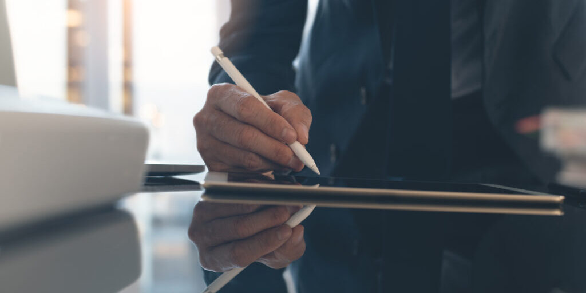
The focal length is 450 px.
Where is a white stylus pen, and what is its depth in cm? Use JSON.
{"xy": [252, 92], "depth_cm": 42.9}
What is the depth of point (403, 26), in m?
0.49
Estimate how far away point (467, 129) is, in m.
0.59
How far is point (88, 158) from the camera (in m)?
0.20
